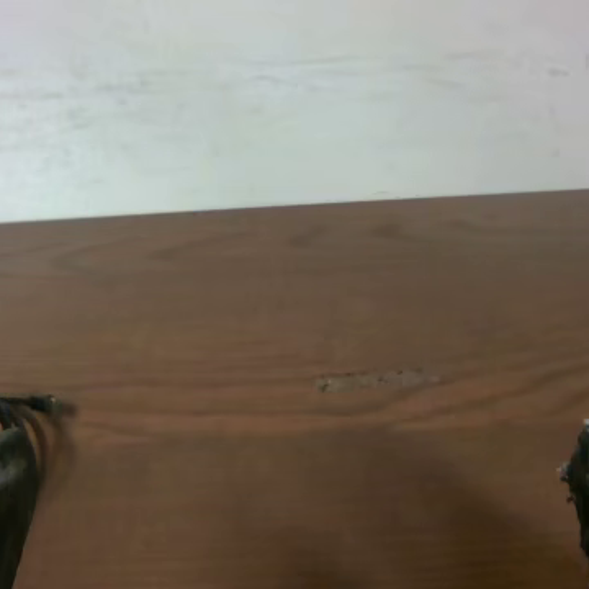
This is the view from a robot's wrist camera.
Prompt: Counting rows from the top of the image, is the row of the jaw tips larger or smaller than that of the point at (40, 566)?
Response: Smaller

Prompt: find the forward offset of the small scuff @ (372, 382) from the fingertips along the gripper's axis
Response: 22.9 cm

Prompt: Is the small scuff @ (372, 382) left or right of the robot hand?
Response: Right

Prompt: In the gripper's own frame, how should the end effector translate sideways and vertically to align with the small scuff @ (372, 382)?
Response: 5.2 cm to the right; 13.2 cm down

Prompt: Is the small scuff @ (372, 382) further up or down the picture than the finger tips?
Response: Up

